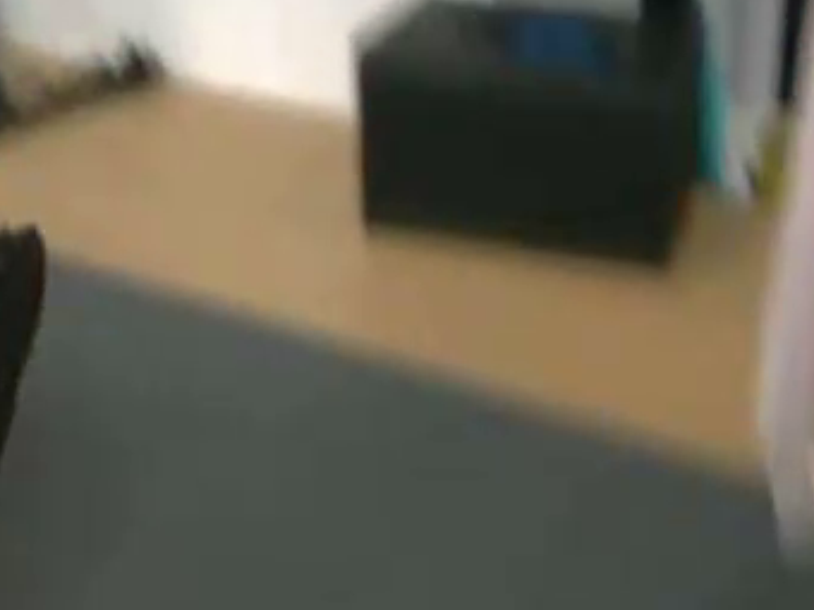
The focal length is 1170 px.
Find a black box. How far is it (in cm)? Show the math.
Position in the image: (520, 120)
Opposite edges: (360, 100), (700, 146)
Size in the image = √((700 - 360)² + (146 - 100)²) = 343 px
Real size ≈ 21.0 cm
Depth = focal length × real size / size in the image = 1170 × 21.0 / 343 = 71.6 cm
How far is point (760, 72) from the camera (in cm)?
143.1
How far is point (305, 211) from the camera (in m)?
0.80
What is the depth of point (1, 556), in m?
0.52
